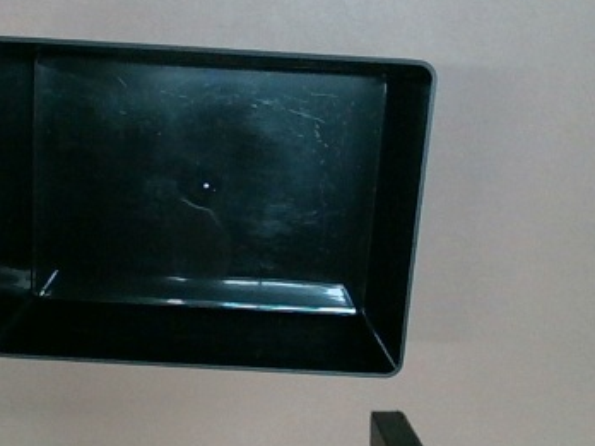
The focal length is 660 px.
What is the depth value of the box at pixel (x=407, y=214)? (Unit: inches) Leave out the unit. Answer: 20.4
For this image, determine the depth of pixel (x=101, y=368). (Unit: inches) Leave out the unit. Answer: 24.0
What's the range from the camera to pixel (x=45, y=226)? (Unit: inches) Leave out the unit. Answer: 22.5
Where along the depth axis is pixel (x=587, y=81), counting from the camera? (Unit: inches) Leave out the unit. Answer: 23.2
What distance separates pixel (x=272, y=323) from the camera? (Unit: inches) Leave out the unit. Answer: 23.1
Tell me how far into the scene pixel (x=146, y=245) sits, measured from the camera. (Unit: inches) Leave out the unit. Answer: 23.1
